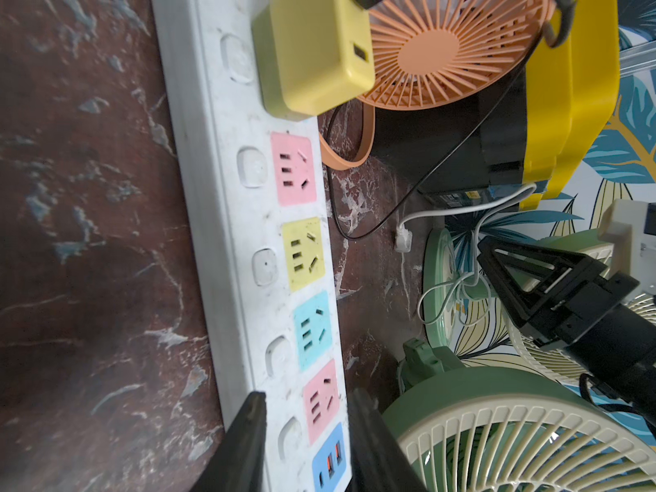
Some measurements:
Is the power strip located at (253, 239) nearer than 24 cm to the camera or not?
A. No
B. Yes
B
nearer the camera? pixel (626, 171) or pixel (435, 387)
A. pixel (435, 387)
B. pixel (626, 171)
A
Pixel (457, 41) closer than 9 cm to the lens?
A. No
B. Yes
A
